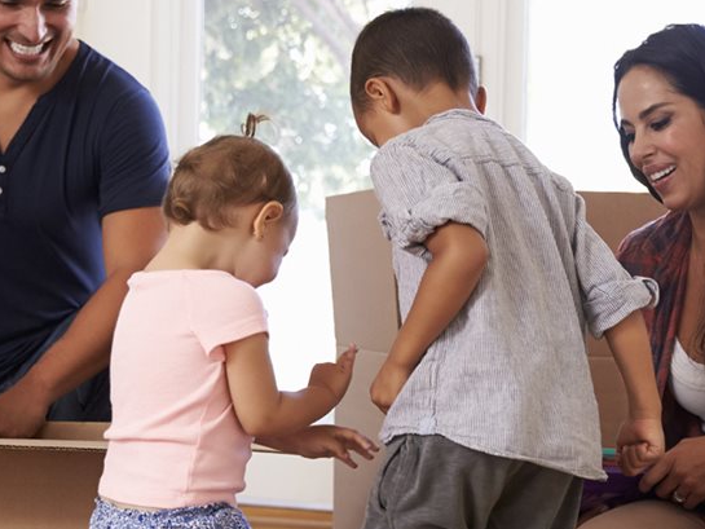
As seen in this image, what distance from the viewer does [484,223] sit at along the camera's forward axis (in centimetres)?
152

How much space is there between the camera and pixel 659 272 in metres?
2.01

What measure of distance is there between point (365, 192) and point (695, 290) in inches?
19.7

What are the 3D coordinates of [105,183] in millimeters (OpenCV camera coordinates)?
(-323, -107, 2051)

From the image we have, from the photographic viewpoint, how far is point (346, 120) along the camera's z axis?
3.74 m

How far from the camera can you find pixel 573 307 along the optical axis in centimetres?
161

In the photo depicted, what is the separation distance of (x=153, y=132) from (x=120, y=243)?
164 mm

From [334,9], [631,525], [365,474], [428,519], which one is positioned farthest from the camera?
[334,9]

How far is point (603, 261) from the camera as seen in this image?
65.1 inches

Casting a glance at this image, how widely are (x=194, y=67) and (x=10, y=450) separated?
2.31 metres

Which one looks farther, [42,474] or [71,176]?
[71,176]

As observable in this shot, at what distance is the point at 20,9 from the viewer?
1982 mm

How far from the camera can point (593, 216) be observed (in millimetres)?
2304

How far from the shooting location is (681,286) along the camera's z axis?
198cm

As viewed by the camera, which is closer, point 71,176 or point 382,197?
point 382,197

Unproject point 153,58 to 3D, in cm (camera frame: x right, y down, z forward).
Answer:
(-49, -51, 388)

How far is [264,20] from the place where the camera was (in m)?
3.82

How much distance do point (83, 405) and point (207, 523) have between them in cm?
60

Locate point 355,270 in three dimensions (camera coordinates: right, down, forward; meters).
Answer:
(0.01, 0.01, 2.29)

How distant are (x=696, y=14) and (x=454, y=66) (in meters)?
1.90

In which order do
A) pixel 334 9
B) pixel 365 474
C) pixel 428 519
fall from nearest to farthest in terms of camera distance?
pixel 428 519 < pixel 365 474 < pixel 334 9

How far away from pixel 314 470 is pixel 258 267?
7.01 ft

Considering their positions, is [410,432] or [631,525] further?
[631,525]
